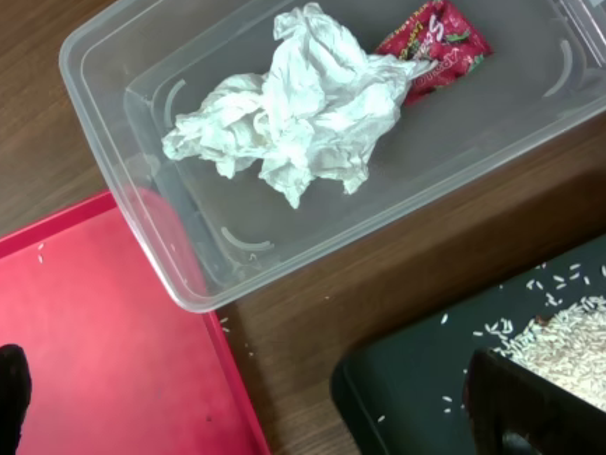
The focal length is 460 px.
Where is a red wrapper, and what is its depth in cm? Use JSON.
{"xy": [438, 37], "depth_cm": 30.7}
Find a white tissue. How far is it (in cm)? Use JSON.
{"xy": [301, 118], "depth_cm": 30.5}
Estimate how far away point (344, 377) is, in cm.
33.1
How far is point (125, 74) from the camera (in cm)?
34.0
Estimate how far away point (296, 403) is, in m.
0.341
